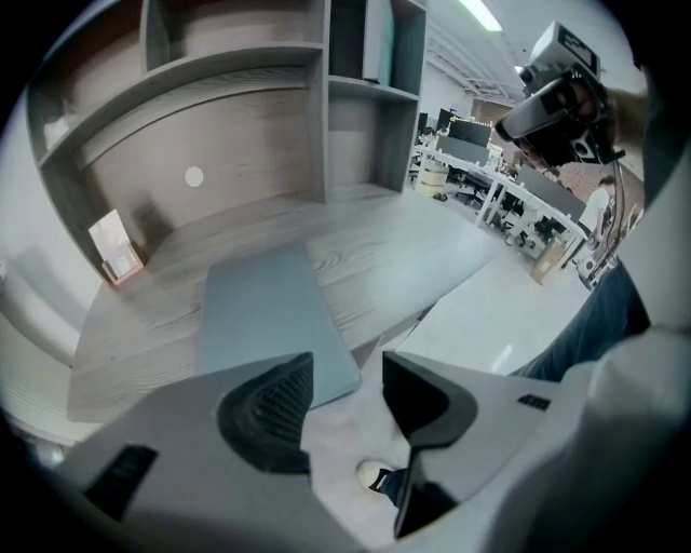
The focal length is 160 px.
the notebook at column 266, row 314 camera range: 17.1 centimetres.
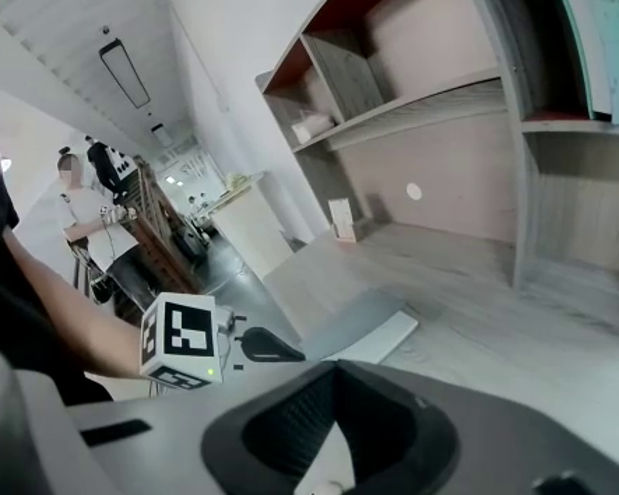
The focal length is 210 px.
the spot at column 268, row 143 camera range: 114.6 centimetres.
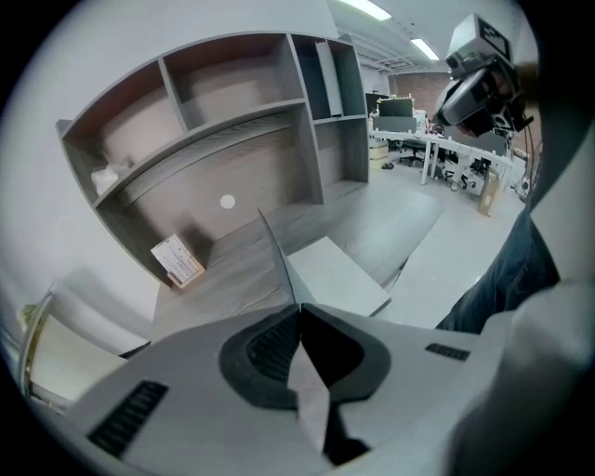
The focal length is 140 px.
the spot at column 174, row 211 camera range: 36.4 centimetres.
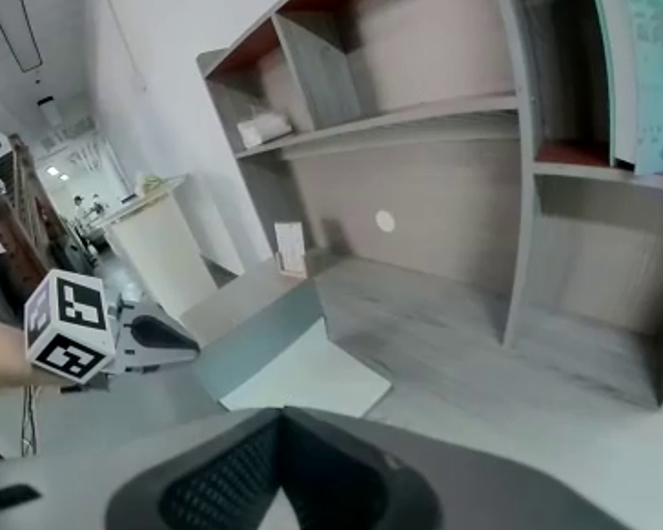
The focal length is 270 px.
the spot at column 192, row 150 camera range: 113.2 centimetres.
